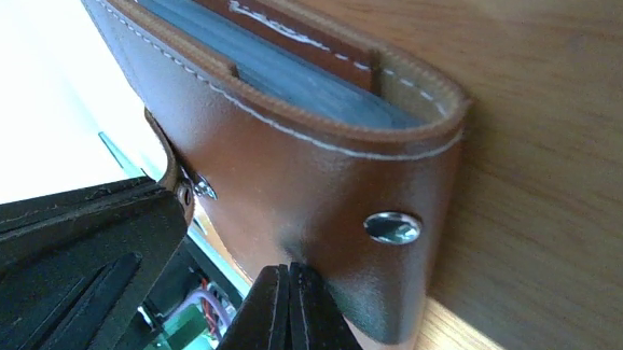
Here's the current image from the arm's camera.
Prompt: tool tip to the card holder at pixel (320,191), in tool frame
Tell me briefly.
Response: Estimate: 0.2 inches right, 1.6 inches up and 0.9 inches back.

